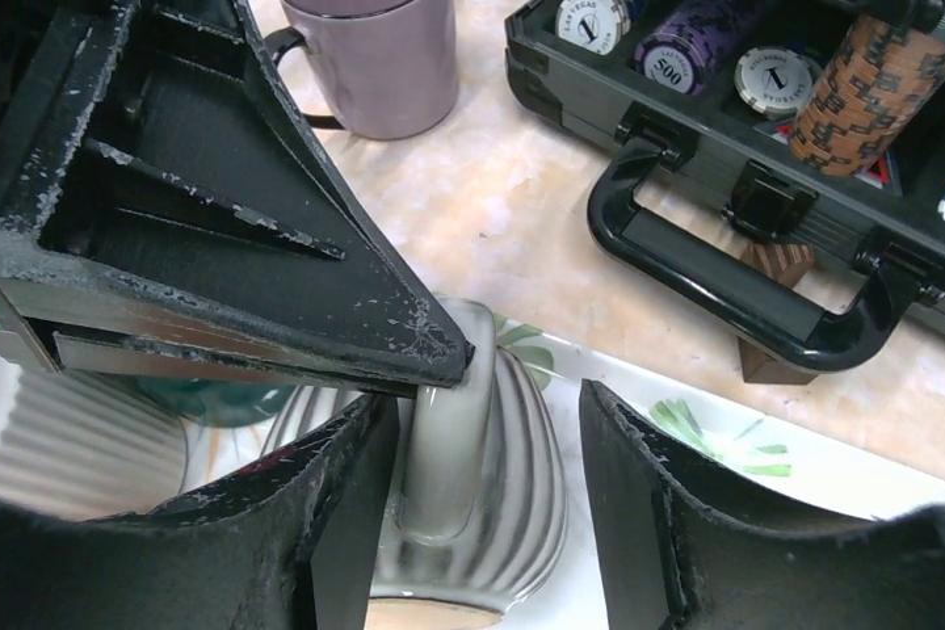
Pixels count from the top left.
The lateral correction needed for the mug located at 377,42 is to the left.
To be level with the leaf-print tray located at 844,479, the gripper must still advance 0.02 meters.
The mug located at 377,42 lies ahead of the gripper tips, along the gripper axis, by 0.20 meters.
Centering the tool tip on the leaf-print tray located at 844,479 calls for a sideways translation of 0.15 meters right.
